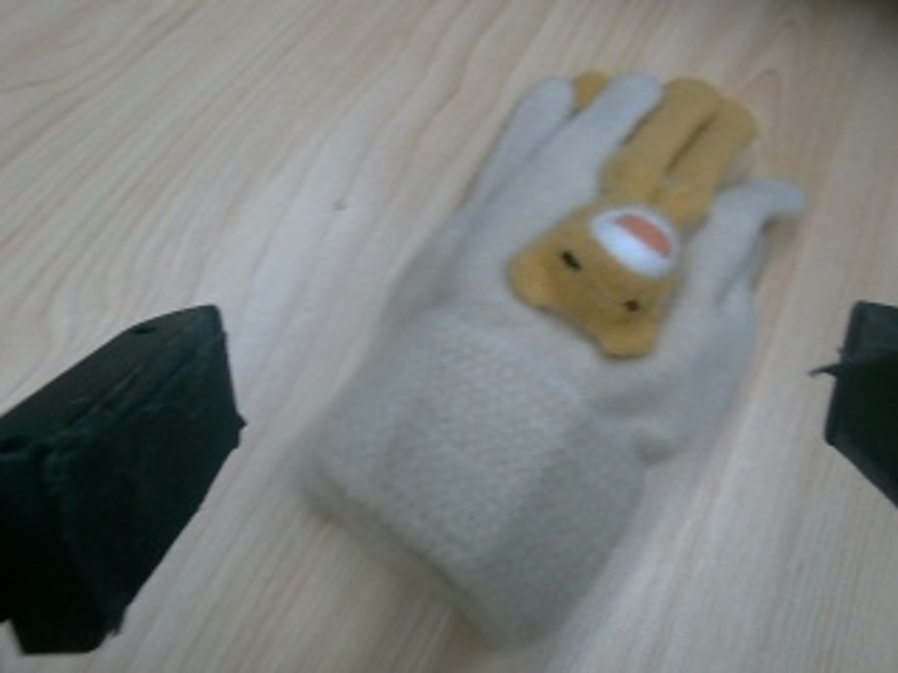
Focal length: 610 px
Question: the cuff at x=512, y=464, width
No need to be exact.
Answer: ~8 cm.

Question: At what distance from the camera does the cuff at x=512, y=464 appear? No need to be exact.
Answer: ~14 cm.

